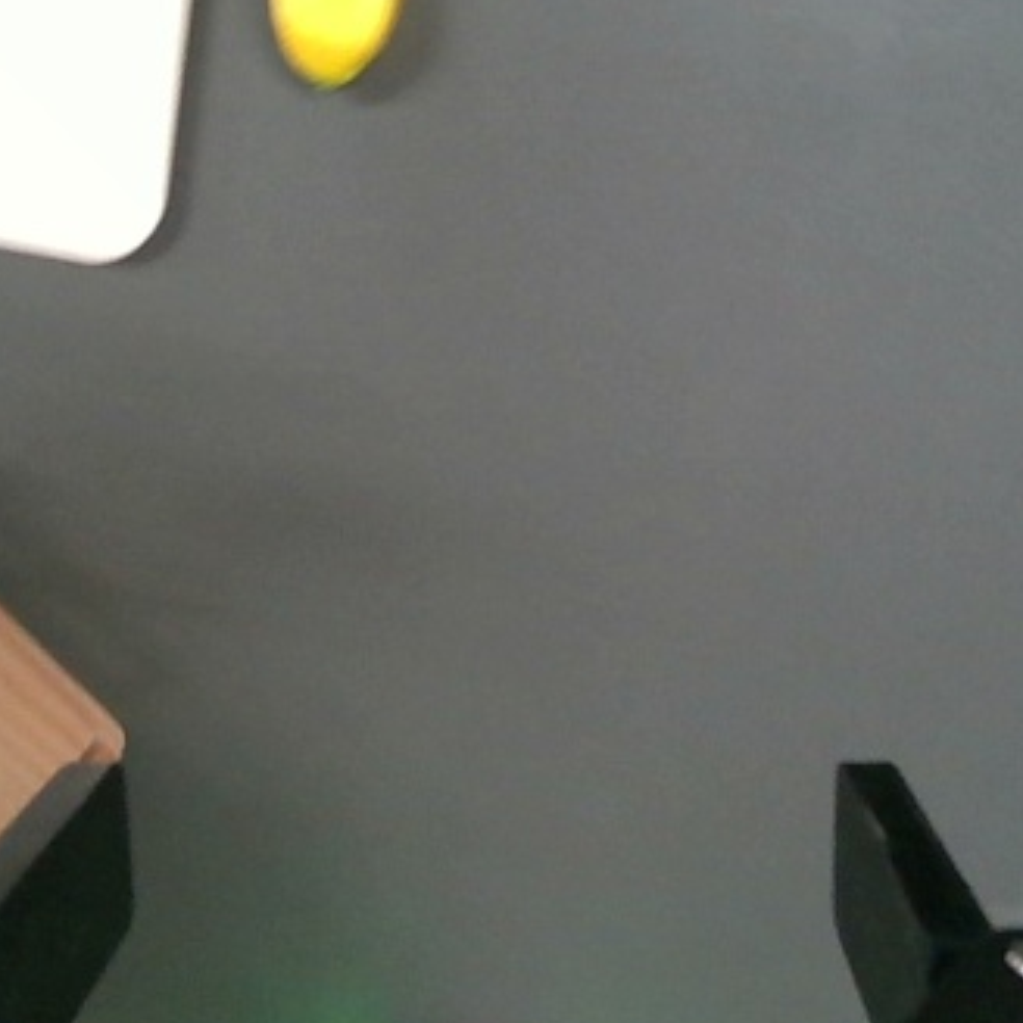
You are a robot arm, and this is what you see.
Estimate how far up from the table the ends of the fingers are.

around 17.9 inches

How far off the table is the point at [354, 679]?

around 0.0 inches

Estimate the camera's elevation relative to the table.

around 23.3 inches

